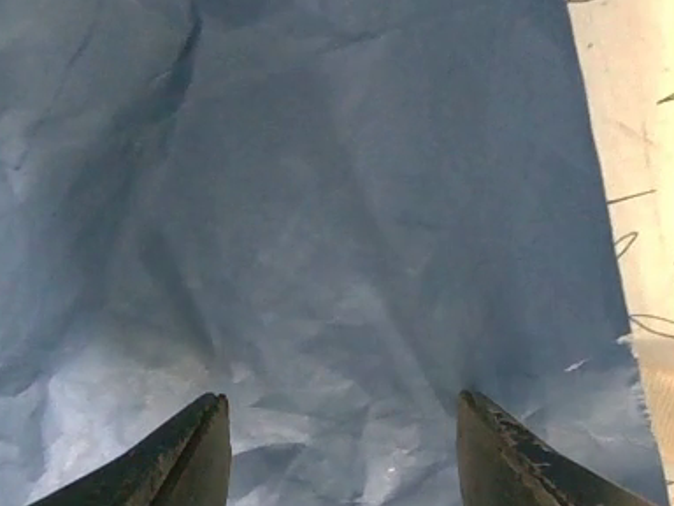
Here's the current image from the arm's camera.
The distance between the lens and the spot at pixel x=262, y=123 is 141 mm.
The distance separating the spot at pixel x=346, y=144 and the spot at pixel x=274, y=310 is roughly 37 mm.
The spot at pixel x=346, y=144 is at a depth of 140 mm.
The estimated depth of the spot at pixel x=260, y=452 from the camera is 170 mm.
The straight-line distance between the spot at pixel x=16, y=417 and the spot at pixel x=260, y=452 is 61 mm.
